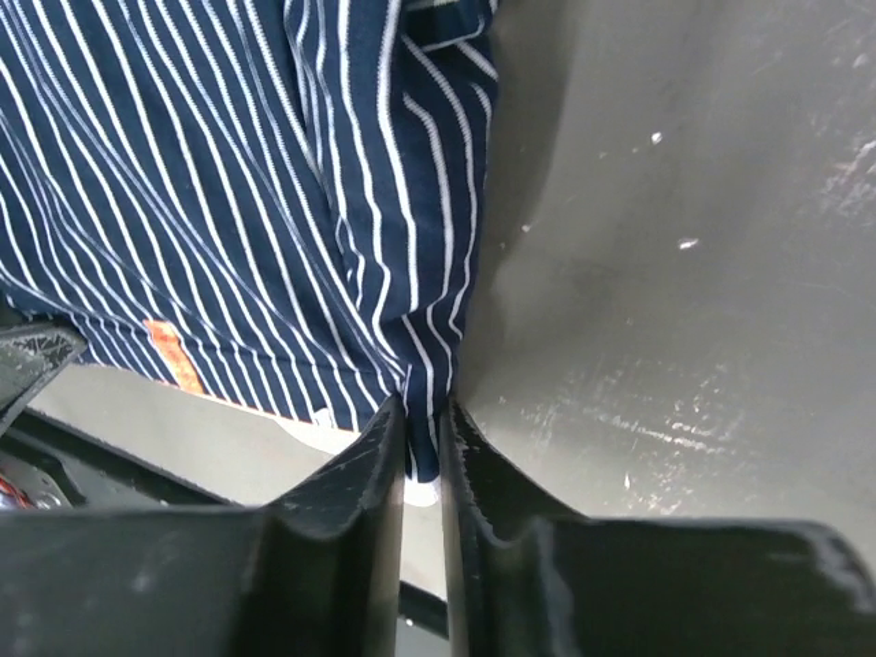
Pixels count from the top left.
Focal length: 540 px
**Someone directly in front of the camera, looking back at it, wants to face the striped cloth near (244, 174). Should they turn left or right?**
right

**Is the claim 'the orange tag near (166, 338) is not on the left side of the photo' correct?**
no

